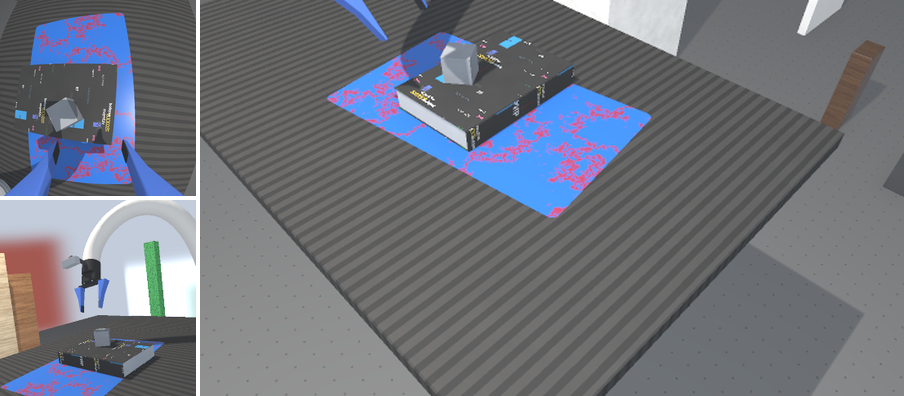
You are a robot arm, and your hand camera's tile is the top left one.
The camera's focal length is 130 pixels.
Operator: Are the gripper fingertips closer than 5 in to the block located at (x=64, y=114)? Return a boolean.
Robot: True
